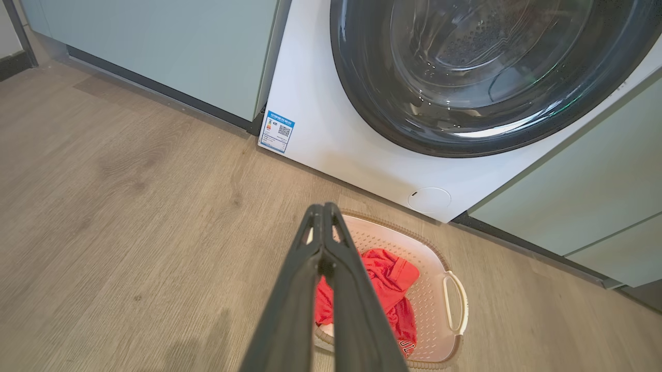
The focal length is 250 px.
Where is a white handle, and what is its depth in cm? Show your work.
Position in the image: (458, 329)
Edges: (452, 272), (461, 334)
Size in pixels = √((461 − 452)² + (334 − 272)²) = 63 px
Real size ≈ 10.6 cm
Distance = focal length × real size / size in pixels = 250 × 10.6 / 63 = 42.1 cm
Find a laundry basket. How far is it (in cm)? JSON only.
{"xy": [373, 233], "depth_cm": 52.5}
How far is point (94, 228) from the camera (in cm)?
44.8
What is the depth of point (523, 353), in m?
0.628
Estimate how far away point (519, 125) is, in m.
0.466
